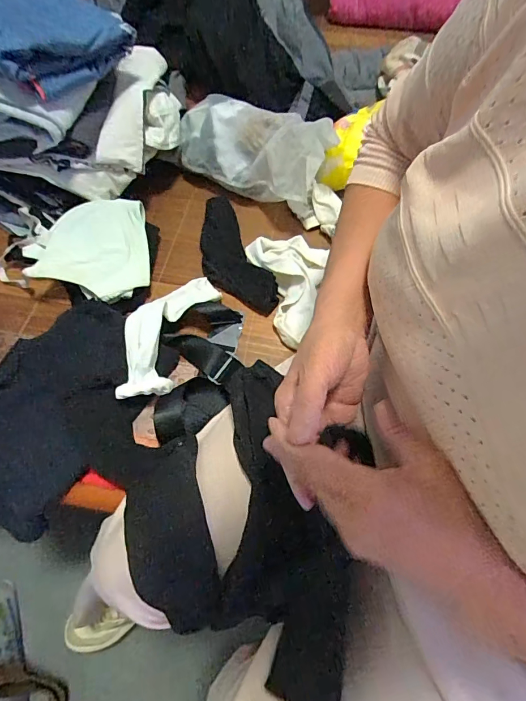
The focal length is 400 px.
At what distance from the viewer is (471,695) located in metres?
0.31

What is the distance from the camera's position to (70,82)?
51.6 cm

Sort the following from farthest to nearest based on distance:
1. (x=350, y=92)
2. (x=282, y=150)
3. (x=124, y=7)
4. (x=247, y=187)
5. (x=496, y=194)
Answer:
1. (x=124, y=7)
2. (x=350, y=92)
3. (x=247, y=187)
4. (x=282, y=150)
5. (x=496, y=194)

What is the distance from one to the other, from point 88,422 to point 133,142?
1.346ft

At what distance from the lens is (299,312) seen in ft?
1.91

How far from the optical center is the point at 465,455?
0.791 ft

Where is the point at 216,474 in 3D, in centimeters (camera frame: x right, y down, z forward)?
(-4.6, 12.4, 41.6)

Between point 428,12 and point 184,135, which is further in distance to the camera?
point 428,12

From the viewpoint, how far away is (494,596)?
22.7 centimetres

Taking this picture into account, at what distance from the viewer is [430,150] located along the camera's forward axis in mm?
251

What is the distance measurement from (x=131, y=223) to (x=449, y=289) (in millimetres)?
507

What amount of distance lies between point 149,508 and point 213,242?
0.40 meters

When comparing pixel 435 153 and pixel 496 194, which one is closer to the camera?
pixel 496 194

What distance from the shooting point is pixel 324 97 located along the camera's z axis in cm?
73.1

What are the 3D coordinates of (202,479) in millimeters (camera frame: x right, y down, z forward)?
(-60, 129, 418)

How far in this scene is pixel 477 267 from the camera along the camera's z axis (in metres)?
0.22

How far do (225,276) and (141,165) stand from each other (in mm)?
215

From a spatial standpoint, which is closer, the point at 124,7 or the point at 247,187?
the point at 247,187

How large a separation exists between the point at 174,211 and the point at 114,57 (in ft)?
0.75

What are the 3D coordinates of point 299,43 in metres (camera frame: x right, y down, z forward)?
(0.066, -0.555, 0.696)

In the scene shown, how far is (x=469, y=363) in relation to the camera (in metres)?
0.23

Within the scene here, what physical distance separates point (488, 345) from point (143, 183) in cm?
65.6

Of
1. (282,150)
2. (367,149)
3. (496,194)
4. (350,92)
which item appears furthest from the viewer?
(350,92)
